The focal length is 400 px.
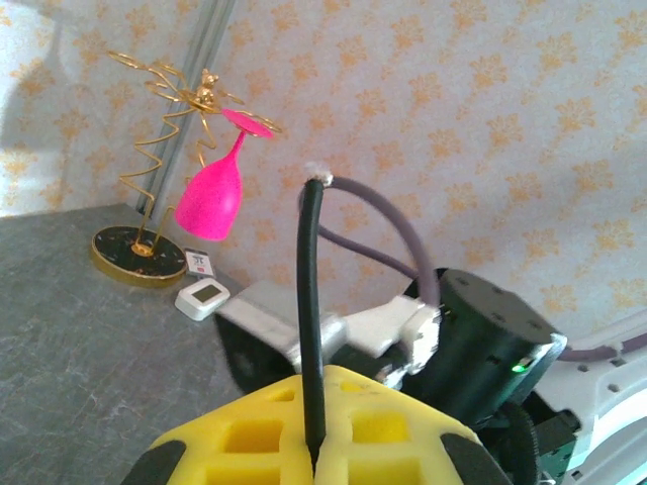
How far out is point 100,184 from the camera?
29.53 inches

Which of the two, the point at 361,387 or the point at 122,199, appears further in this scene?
the point at 122,199

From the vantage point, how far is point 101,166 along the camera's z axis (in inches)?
28.74

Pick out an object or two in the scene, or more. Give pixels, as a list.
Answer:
- black cable (310,304)

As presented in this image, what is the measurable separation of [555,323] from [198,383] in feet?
1.83

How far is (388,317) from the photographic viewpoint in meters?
0.14

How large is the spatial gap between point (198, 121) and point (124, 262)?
0.33 meters

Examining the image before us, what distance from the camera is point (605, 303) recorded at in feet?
2.00

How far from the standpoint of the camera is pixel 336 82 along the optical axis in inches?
27.29

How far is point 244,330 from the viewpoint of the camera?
0.412ft

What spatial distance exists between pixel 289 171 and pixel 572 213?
0.48 m

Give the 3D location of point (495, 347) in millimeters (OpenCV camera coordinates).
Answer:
(75, 44, 167)

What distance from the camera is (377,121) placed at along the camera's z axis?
0.68 m

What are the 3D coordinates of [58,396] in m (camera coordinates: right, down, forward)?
(-0.274, 0.161, 0.414)

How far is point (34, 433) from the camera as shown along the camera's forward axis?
1.226 feet

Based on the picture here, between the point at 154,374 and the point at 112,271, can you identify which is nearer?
the point at 154,374

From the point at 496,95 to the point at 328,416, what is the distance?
2.158ft

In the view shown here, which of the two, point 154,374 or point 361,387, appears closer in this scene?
point 361,387
